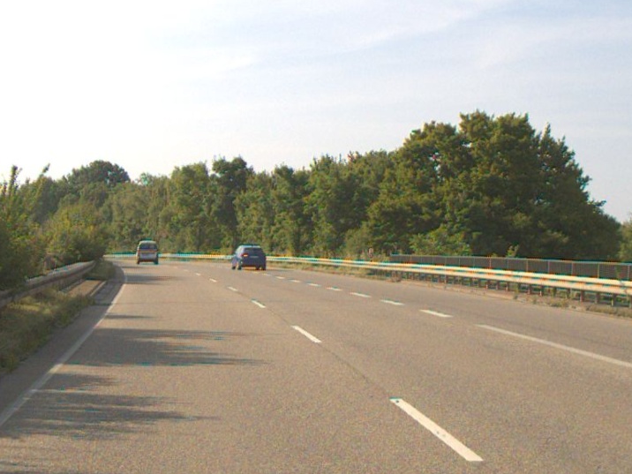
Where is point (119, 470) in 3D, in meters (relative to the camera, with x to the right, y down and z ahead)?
(-1.32, 1.50, 9.56)

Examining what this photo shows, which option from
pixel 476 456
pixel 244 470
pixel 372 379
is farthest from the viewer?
pixel 372 379

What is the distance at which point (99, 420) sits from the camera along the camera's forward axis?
40.3 ft

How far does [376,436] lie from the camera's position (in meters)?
11.5

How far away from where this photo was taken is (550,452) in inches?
425

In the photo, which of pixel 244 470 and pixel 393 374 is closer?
pixel 244 470

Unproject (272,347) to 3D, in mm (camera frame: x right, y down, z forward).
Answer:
(-643, 1539, 20890)

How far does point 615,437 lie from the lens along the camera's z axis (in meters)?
11.6

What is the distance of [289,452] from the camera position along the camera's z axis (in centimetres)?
1058

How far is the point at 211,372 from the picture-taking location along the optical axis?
16.8m

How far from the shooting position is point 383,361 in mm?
18768

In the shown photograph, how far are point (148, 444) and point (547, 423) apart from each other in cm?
364

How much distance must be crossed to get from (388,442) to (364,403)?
2769 millimetres

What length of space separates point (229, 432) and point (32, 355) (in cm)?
769

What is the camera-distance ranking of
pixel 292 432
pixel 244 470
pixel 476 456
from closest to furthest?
pixel 244 470, pixel 476 456, pixel 292 432

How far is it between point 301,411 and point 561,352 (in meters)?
8.46

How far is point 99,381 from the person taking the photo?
15694 mm

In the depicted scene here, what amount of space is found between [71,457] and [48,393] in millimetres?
4460

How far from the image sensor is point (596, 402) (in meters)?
14.2

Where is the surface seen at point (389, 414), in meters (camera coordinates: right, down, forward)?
(0.66, 1.53, 12.97)

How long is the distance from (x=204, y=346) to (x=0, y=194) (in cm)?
370
